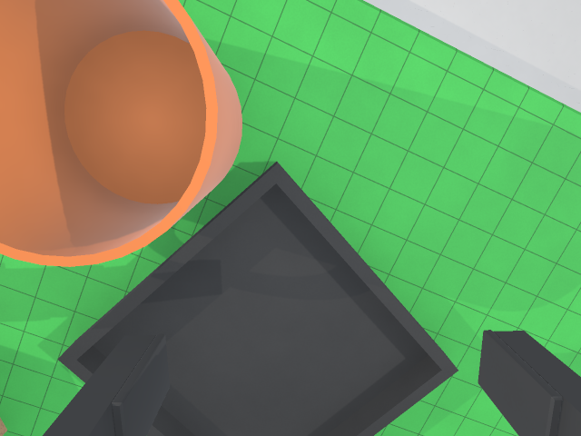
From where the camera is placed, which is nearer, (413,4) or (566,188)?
(566,188)

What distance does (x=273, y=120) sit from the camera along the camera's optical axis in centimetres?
18.7

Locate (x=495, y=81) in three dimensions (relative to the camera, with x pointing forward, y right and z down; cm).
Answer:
(18.9, 10.2, -6.8)

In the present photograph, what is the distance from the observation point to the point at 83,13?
0.464ft

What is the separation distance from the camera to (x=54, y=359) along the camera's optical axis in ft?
0.68

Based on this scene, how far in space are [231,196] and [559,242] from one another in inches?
7.13

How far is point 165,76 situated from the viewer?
17.6cm

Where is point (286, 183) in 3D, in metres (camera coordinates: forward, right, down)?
(0.175, -0.002, -0.016)

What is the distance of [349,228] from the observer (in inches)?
7.89

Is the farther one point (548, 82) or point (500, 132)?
point (548, 82)

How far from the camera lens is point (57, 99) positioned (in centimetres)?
17.0

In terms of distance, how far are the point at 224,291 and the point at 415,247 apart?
0.10 metres

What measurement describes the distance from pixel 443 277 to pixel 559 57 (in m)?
1.15

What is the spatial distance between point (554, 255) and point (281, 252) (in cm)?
15.2

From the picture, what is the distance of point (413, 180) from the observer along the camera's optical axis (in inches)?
7.75

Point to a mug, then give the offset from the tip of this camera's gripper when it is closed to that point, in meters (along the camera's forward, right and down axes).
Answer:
(106, 126), offset (0.070, -0.097, -0.084)

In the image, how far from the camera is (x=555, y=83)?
41.29 inches

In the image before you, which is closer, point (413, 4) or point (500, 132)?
point (500, 132)

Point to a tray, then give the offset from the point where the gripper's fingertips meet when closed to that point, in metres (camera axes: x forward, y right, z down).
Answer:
(272,327), offset (0.097, -0.020, 0.019)
